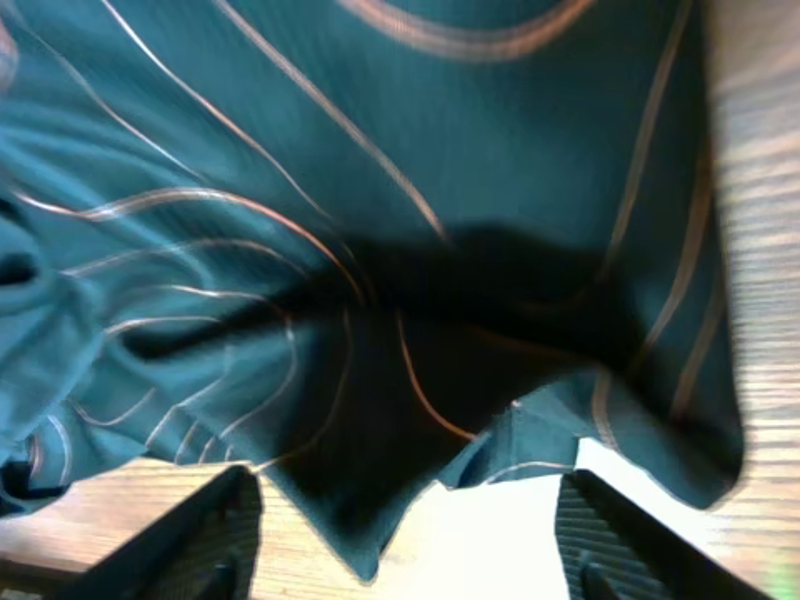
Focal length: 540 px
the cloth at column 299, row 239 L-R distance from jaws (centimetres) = left 2.7
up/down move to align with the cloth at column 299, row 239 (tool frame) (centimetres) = up 2.8
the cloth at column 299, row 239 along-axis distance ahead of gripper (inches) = 2.3
